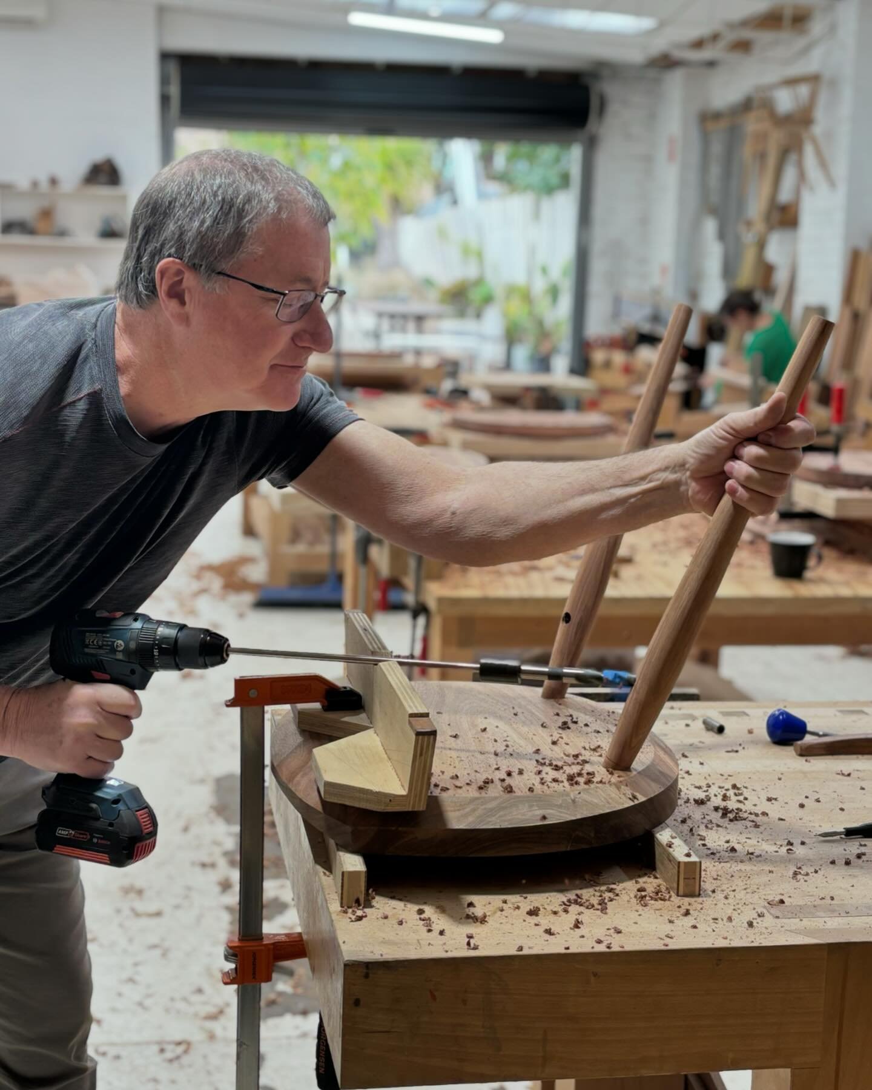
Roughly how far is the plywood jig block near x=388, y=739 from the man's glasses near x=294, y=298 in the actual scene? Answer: 0.4 m
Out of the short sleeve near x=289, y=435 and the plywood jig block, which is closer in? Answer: the plywood jig block
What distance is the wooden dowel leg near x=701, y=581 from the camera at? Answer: 1.8 m
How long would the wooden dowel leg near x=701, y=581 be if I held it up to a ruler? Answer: 0.5 m
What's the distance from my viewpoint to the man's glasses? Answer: 1.8 m
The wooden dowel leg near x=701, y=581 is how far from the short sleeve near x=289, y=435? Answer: 0.5 m
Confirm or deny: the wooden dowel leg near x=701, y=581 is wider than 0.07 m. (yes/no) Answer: no
